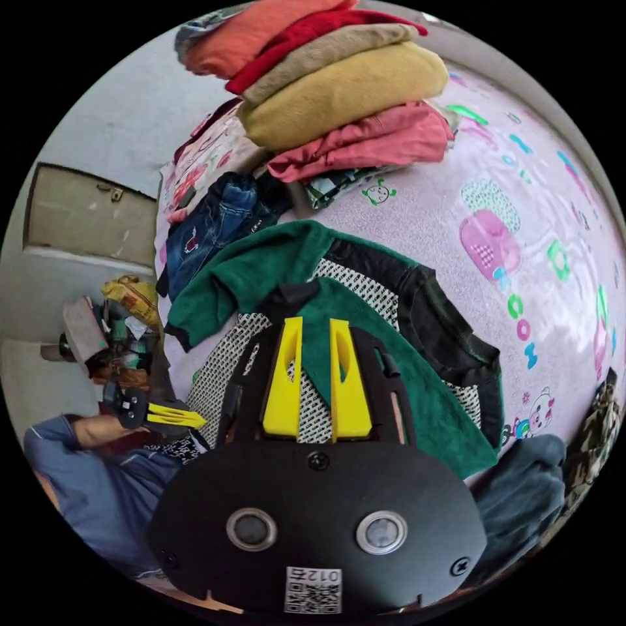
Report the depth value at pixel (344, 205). Estimated at 40.1 cm.
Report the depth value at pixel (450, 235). Estimated at 30.9 cm.
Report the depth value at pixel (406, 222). Estimated at 34.6 cm.
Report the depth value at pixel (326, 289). Estimated at 36.7 cm.
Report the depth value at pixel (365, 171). Estimated at 33.5 cm.
